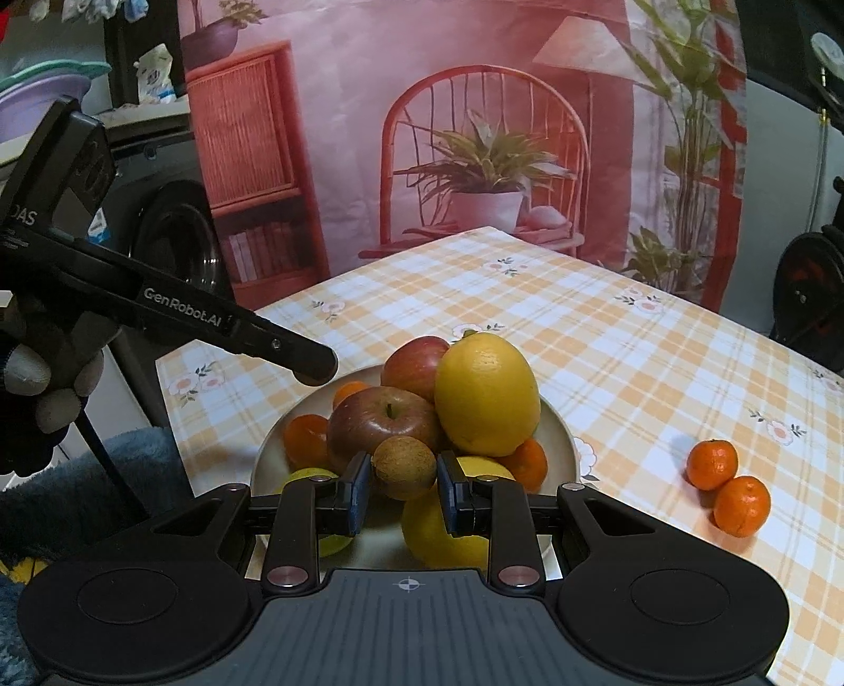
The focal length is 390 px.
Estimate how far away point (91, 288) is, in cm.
10.8
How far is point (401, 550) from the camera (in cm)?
20.1
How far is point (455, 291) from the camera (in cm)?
46.4
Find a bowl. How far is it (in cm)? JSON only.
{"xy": [379, 546], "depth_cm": 20.4}
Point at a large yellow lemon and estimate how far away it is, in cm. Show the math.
Location: (485, 391)
Endpoints: (487, 333), (487, 455)
Size in pixels = 455 − 333 = 122 px
Actual size ≈ 6.2 cm
Distance = focal length × actual size / size in pixels = 390 × 6.2 / 122 = 19.8 cm
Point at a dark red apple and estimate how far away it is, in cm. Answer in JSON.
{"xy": [411, 368], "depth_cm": 24.5}
